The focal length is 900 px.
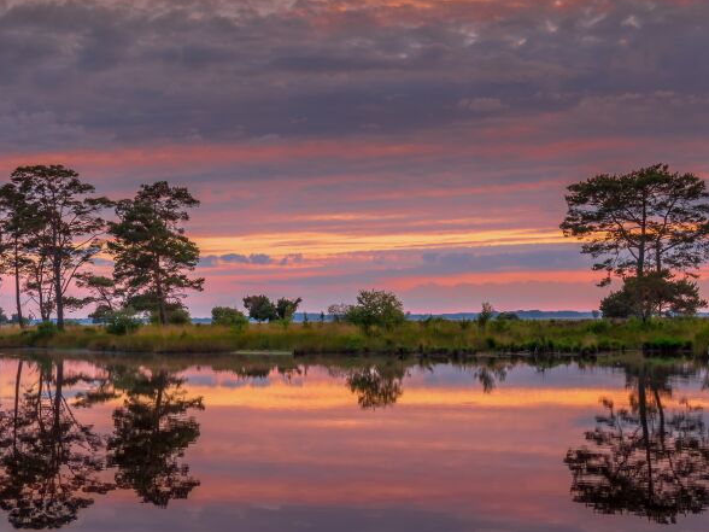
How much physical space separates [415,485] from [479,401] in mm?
11975

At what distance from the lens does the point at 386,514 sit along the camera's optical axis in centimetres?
1208

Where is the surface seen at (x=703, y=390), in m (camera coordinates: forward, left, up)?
(27.50, -10.97, -3.91)

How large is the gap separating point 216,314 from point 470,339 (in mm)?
23385

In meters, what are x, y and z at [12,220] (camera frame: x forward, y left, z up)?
(78.91, 29.29, 3.91)

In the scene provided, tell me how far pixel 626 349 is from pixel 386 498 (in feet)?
132

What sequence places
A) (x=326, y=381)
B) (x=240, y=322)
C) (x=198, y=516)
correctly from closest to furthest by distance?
(x=198, y=516) → (x=326, y=381) → (x=240, y=322)

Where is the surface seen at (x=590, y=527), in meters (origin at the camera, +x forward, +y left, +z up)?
(10.87, -2.91, -3.23)

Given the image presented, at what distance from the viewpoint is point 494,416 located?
21859mm

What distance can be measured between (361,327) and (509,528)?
4353 cm

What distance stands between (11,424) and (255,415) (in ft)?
19.3

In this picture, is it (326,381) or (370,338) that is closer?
(326,381)

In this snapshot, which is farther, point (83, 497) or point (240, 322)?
point (240, 322)

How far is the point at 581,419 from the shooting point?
2107cm

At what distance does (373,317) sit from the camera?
54629mm

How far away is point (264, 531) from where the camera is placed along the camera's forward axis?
11.3 m

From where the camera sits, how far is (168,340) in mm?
58231

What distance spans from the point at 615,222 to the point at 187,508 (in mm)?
57880

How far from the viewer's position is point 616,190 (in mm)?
64072

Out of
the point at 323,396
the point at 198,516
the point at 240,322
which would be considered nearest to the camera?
the point at 198,516

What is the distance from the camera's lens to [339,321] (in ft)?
192

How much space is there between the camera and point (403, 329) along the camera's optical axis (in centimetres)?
5382
